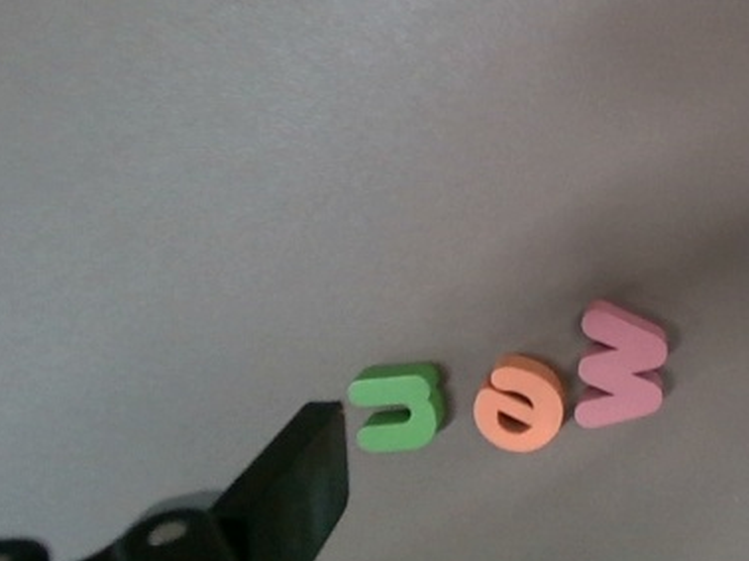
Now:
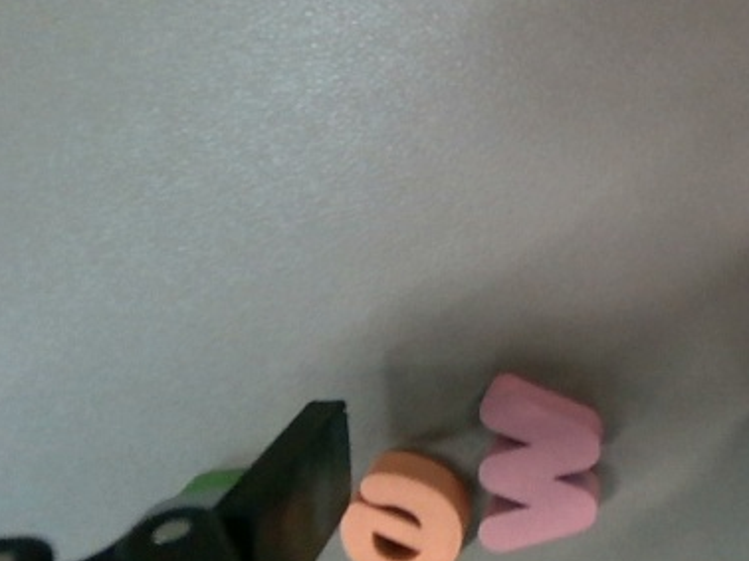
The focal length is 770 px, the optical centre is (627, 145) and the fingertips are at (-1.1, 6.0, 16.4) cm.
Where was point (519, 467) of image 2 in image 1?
[606, 366]
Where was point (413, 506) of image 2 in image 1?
[527, 391]
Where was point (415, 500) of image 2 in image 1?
[529, 387]
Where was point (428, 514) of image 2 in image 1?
[539, 398]
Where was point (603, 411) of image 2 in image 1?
[669, 326]
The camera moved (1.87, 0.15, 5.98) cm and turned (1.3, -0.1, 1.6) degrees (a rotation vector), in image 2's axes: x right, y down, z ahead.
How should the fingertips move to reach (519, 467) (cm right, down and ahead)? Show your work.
Match in image 1: (606, 366)
Lens distortion: small
Corrected for the turn = (606, 366) rotated by (-1.3, 0.1, -1.6) degrees = (614, 386)
Disparity in x = 614 - 519 = 95 px
Pixels from centre = 614 - 627 = -13 px
Depth = (focal length · move right - pixels from centre · move ahead) / disparity = (770 · 1.87 - (-13) · 5.98) / 95 = (1439.9 - (-77.74)) / 95 = 1517.64 / 95 = 16.0 cm
Right of the camera = (x - centre x) · depth / focal length = (519 - 627) · 16.0 / 770 = -2.2 cm
Down from the camera = (y - centre y) · depth / focal length = (467 - 145) · 16.0 / 770 = 6.7 cm
From the fingertips = (right, down, depth) - fingertips = (-2.2, 6.7, 16.0) - (-1.1, 6.0, 16.4) = (-1.1, 0.7, -0.4) cm
Between the fingers? yes
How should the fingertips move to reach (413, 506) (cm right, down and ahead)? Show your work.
Match in image 1: (527, 391)
Lens distortion: small
Corrected for the turn = (527, 391) rotated by (-1.3, 0.1, -1.6) degrees = (535, 413)
Disparity in x = 535 - 413 = 122 px
Pixels from centre = 535 - 627 = -92 px
Depth = (focal length · move right - pixels from centre · move ahead) / disparity = (770 · 1.87 - (-92) · 5.98) / 122 = (1439.9 - (-550.16)) / 122 = 1990.06 / 122 = 16.3 cm
Right of the camera = (x - centre x) · depth / focal length = (413 - 627) · 16.3 / 770 = -4.5 cm
Down from the camera = (y - centre y) · depth / focal length = (506 - 145) · 16.3 / 770 = 7.6 cm
From the fingertips = (right, down, depth) - fingertips = (-4.5, 7.6, 16.3) - (-1.1, 6.0, 16.4) = (-3.4, 1.6, -0.1) cm
Between the fingers? maybe
